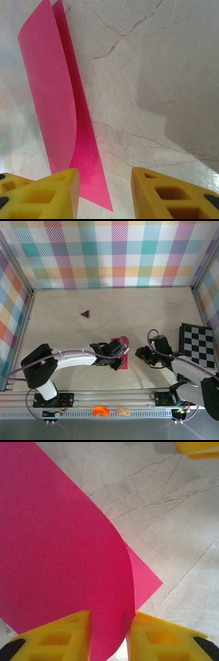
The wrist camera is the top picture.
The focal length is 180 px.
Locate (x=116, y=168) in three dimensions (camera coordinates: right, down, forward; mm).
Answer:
(5, 48, 146)

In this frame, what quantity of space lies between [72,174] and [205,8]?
9.5cm

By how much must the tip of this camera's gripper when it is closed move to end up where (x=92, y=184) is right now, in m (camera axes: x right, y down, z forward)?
(-0.014, 0.038, 0.082)

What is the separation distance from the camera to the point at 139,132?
0.397 ft

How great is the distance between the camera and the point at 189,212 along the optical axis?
0.060m

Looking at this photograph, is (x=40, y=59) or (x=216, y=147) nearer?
(x=216, y=147)

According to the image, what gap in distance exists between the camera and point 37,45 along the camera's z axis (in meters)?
0.178

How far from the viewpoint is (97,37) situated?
4.98 inches

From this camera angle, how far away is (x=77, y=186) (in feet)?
0.293

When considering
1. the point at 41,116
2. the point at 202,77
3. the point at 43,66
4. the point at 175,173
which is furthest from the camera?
the point at 41,116

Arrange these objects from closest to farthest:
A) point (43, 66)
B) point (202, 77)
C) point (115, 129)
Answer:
point (202, 77) < point (115, 129) < point (43, 66)

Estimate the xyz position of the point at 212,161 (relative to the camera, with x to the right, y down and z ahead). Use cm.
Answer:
(5.3, 2.6, 9.4)

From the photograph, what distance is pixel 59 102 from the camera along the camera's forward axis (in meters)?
0.175

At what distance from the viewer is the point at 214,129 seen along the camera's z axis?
0.090m

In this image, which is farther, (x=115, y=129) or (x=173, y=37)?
(x=115, y=129)

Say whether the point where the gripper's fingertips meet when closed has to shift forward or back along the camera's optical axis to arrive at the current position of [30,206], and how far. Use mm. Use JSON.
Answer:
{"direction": "back", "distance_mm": 35}

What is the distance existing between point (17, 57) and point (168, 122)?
208 mm

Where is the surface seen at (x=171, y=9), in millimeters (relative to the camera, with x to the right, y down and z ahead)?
(31, -50, 90)

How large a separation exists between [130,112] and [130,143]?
0.023 metres

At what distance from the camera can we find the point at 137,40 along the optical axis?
106 millimetres

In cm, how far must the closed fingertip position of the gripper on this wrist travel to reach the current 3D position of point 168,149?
4.3

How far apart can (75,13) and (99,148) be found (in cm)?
11.1

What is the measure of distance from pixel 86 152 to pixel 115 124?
52 mm

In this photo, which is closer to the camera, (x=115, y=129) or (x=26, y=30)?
(x=115, y=129)

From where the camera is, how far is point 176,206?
0.193 ft

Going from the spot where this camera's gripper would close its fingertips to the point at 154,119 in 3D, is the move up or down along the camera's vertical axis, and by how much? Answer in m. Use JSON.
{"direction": "up", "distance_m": 0.029}

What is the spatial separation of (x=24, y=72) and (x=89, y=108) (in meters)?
0.124
